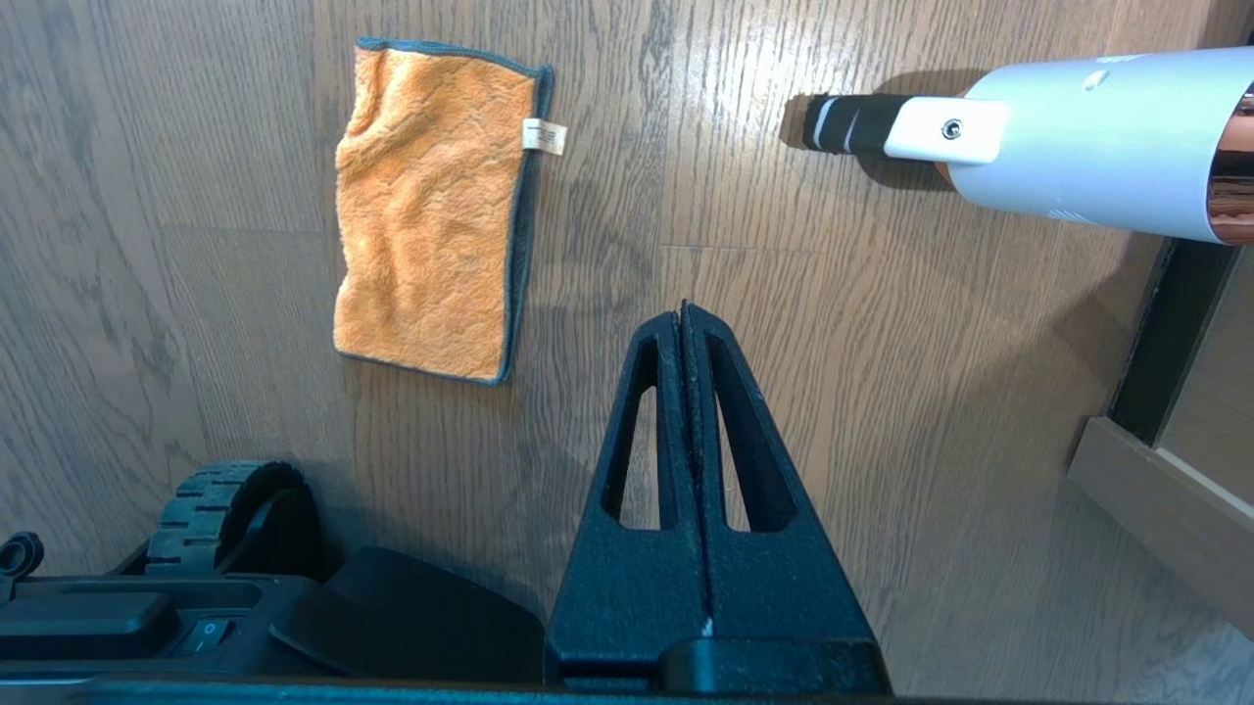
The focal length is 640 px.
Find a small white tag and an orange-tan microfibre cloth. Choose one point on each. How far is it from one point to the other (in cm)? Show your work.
Small white tag: at (542, 133), depth ≈ 43.5 cm
Orange-tan microfibre cloth: at (433, 163), depth ≈ 44.4 cm
Offset in the image plane ≈ 7.9 cm
Depth offset = 44.4 − 43.5 = 0.9 cm
Straight-line distance = √(offset in the image plane² + depth offset²) = √(7.9² + 0.9²) = 8.0 cm
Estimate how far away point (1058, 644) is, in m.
0.615
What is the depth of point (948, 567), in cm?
57.7
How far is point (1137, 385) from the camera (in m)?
0.506
